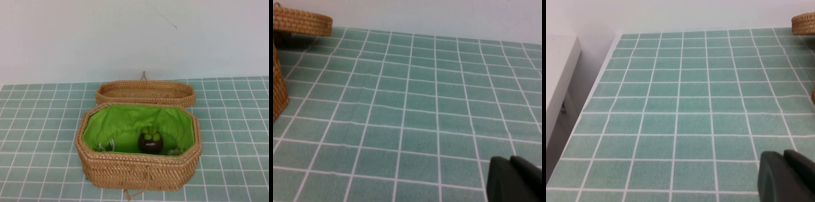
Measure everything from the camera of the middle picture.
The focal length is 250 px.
### Which is nearer in depth, the lid located at (302, 22) or the spot at (357, 69)?
the lid located at (302, 22)

### Which is nearer in depth, the spot at (336, 54) or the spot at (466, 40)?
the spot at (336, 54)

### Which is nearer in depth, the spot at (396, 13) or the spot at (391, 140)?
the spot at (391, 140)

